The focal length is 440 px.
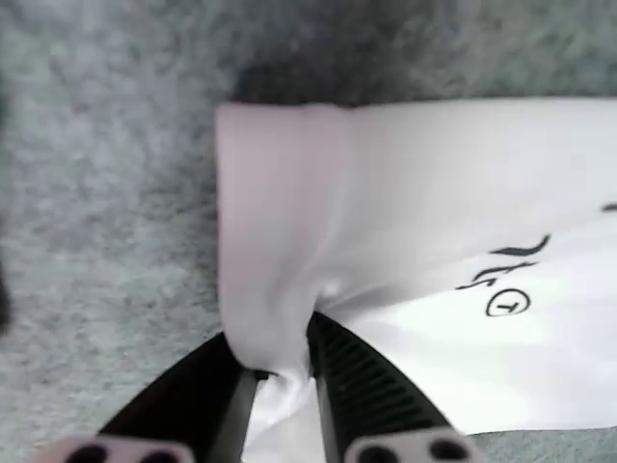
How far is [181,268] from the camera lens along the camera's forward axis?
84 millimetres

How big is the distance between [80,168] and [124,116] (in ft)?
0.039

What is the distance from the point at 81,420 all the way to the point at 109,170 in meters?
0.115

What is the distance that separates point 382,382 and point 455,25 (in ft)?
0.224

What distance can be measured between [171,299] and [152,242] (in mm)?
22

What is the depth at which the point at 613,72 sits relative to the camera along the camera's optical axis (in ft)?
0.200

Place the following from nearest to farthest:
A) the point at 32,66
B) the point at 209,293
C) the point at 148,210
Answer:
the point at 32,66
the point at 148,210
the point at 209,293

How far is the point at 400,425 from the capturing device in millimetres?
80

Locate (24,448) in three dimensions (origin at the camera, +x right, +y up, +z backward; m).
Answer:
(-0.098, -0.079, -0.156)

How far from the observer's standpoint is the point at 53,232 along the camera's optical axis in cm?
6.9

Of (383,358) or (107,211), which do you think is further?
(383,358)

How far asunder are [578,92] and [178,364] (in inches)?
3.56

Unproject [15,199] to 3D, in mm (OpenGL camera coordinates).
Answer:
(-39, 4, -62)

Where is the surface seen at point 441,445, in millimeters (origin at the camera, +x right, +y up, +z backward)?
(24, -36, -73)

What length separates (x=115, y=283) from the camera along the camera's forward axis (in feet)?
0.270

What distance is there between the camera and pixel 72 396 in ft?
0.409

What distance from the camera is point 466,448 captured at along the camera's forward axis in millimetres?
73

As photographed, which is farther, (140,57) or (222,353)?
(222,353)

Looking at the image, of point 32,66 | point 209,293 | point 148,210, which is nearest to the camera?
point 32,66

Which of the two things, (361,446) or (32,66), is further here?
(361,446)

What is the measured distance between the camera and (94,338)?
0.323 ft

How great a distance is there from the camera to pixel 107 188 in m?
0.064

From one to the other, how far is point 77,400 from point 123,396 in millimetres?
13
